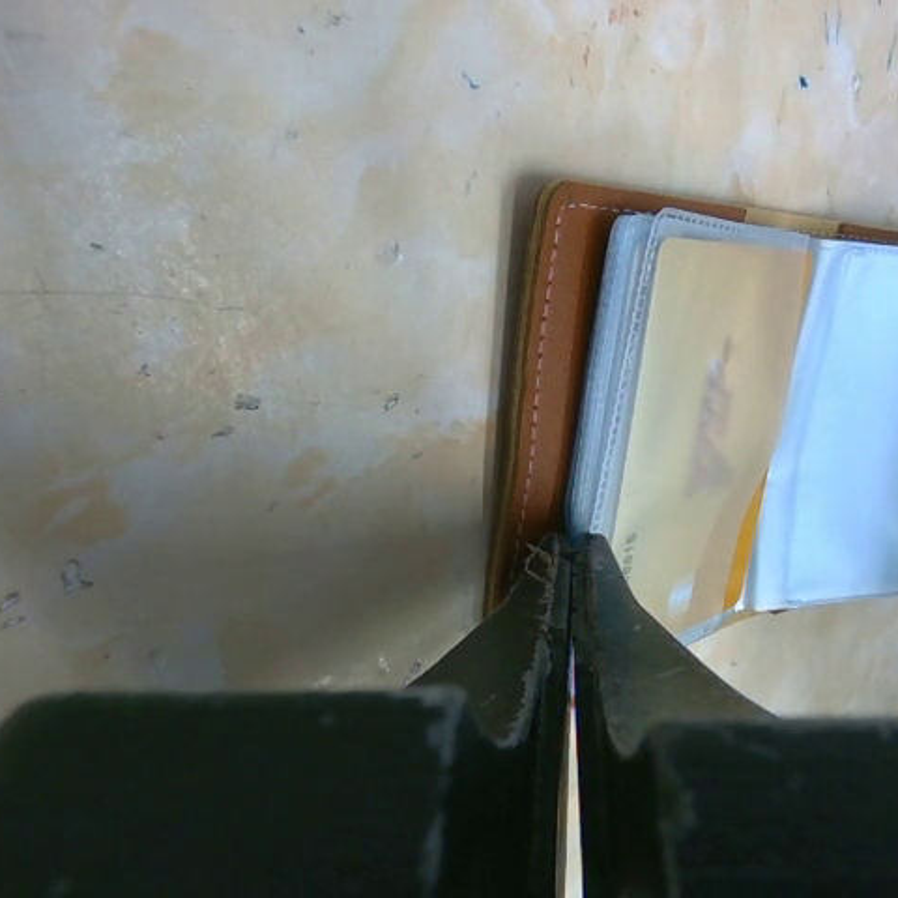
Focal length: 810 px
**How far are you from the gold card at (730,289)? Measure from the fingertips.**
It's 5.9 centimetres.

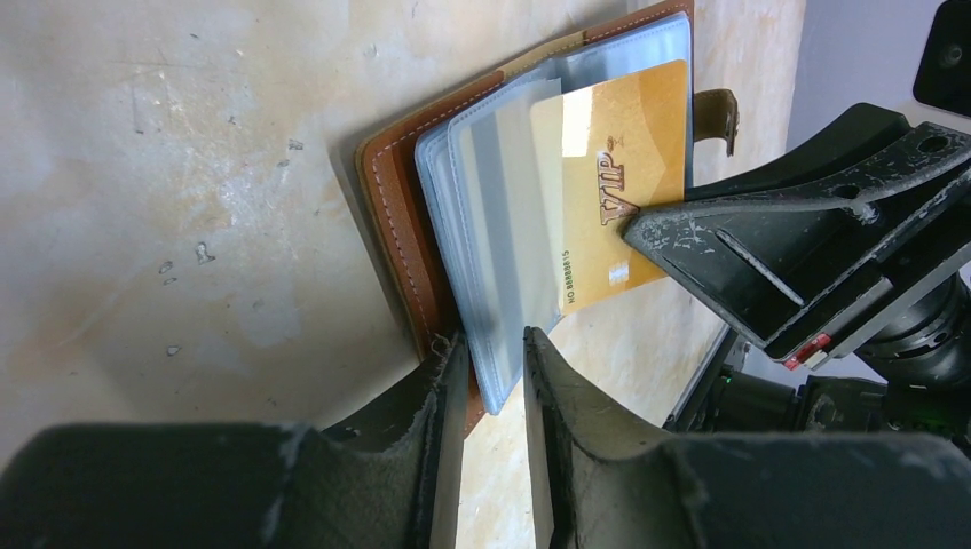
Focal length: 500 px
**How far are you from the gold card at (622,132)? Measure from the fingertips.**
It's 8.0 centimetres.

